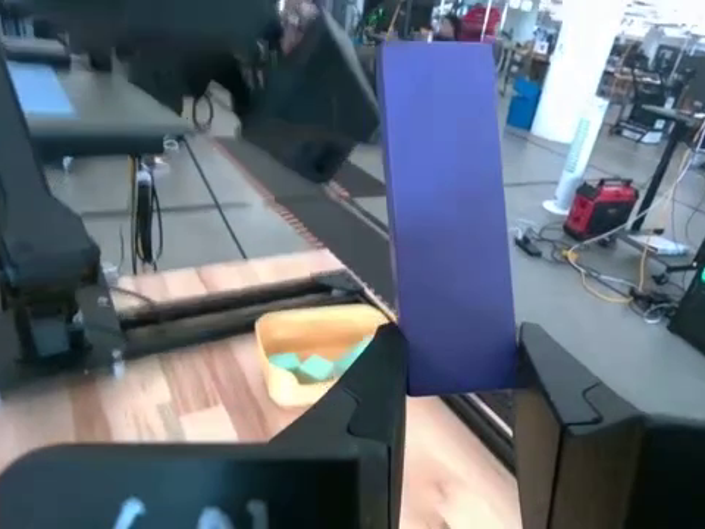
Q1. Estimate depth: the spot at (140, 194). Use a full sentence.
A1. The spot at (140, 194) sits 1.3 m from the camera.

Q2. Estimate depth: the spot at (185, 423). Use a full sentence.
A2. The spot at (185, 423) sits 0.5 m from the camera.

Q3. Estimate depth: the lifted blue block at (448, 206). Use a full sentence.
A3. The lifted blue block at (448, 206) sits 0.1 m from the camera.

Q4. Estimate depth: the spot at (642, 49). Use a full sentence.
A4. The spot at (642, 49) sits 4.7 m from the camera.

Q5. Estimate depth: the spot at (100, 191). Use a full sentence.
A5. The spot at (100, 191) sits 3.0 m from the camera.

